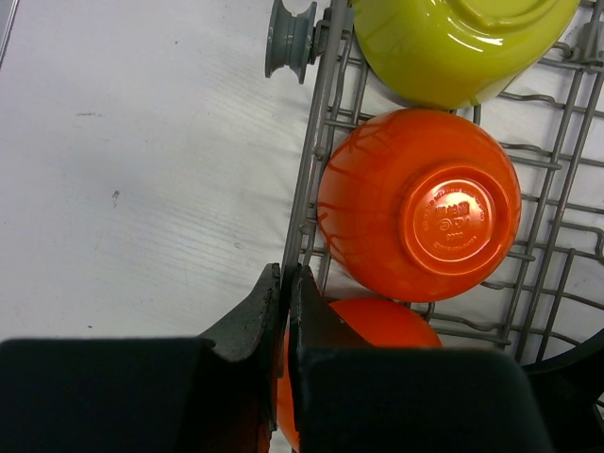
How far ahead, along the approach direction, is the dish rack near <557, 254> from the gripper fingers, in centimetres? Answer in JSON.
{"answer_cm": 6.3}
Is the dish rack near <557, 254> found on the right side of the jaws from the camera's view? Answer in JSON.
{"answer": true}
